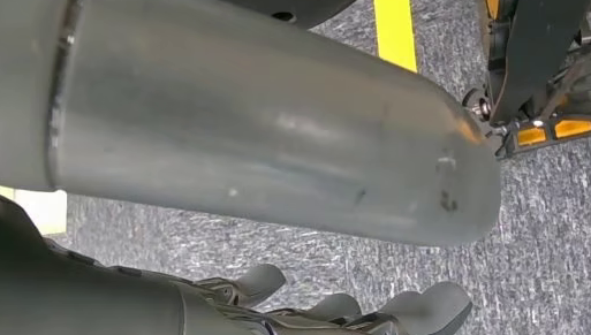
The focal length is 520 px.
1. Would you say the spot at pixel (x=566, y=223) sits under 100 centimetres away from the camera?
yep
